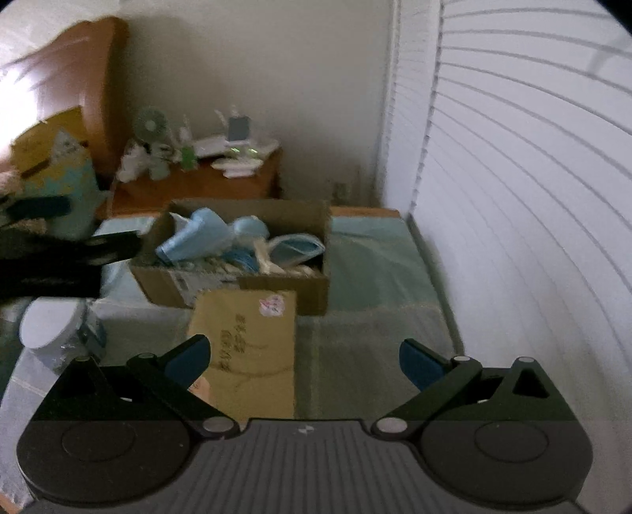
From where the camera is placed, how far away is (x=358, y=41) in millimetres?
667

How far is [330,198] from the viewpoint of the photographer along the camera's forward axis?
1050 mm

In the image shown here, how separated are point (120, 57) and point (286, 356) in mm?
1039

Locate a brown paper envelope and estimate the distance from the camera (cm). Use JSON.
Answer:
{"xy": [244, 339], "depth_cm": 22.8}

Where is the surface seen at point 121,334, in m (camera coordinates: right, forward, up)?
(-0.222, 0.298, -0.075)

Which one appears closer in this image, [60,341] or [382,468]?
[382,468]

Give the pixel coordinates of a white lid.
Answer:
(51,328)

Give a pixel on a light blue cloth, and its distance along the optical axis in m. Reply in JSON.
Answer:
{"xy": [193, 237], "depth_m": 0.309}

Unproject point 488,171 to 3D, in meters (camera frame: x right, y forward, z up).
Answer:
(0.185, 0.246, 0.102)

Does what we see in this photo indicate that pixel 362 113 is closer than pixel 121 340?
No

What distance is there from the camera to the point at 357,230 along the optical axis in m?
0.432

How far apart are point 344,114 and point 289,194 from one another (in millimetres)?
351

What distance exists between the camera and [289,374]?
0.685 ft

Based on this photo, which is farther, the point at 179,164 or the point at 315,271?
the point at 179,164

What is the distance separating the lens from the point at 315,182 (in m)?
1.008

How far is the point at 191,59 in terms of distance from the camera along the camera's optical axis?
0.701 meters

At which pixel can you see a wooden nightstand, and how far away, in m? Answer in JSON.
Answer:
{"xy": [198, 186], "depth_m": 0.689}

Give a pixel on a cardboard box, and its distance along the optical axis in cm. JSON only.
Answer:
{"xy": [276, 288], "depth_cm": 28.1}

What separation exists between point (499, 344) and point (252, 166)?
0.665 metres

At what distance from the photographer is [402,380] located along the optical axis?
25.6 centimetres

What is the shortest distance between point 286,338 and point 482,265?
0.210 m

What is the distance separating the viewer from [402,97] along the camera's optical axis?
62.6 cm
